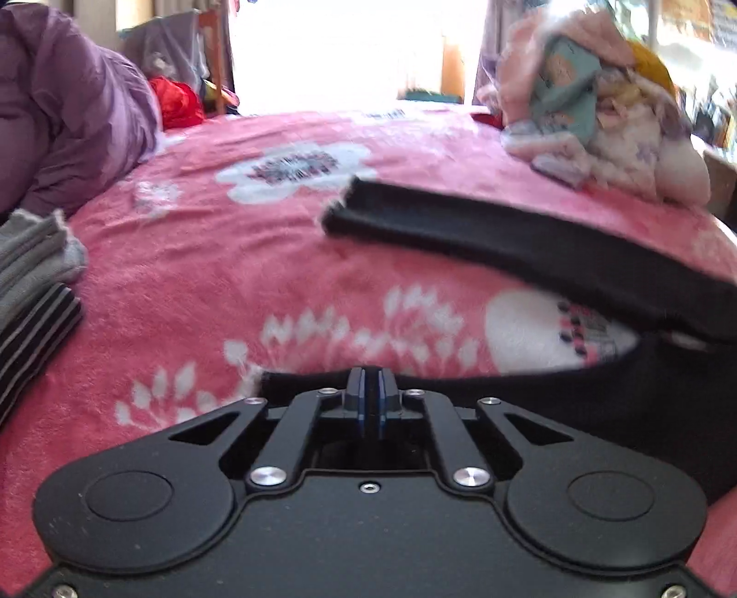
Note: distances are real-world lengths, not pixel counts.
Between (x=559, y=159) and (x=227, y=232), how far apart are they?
436mm

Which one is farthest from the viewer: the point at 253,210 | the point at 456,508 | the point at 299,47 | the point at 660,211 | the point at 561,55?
the point at 299,47

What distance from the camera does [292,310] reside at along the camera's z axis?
0.684 ft

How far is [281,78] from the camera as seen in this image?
106.53 inches

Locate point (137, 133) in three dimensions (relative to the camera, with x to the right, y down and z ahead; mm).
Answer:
(-405, -287, 446)

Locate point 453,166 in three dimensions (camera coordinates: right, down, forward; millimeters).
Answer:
(108, -173, 419)

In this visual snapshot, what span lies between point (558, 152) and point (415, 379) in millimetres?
427

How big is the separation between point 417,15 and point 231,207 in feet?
11.421

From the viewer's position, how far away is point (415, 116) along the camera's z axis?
0.727 meters

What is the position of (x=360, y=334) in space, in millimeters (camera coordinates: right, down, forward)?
(-6, 21, 195)

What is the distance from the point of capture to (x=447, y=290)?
22.4 cm

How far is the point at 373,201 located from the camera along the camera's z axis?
0.304m

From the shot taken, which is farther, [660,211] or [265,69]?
[265,69]

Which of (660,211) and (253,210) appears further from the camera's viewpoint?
(660,211)

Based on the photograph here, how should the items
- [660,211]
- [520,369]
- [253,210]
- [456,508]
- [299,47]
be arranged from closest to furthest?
[456,508] < [520,369] < [253,210] < [660,211] < [299,47]

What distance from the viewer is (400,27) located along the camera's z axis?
8.467 feet

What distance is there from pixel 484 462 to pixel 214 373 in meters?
0.153

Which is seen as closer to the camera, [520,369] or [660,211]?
[520,369]

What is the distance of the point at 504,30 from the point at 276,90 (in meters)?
2.129

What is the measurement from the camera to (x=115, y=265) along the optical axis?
9.84 inches

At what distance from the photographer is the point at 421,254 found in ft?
0.835

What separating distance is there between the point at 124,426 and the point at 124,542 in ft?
0.471

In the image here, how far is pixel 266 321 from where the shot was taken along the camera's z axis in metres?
0.201
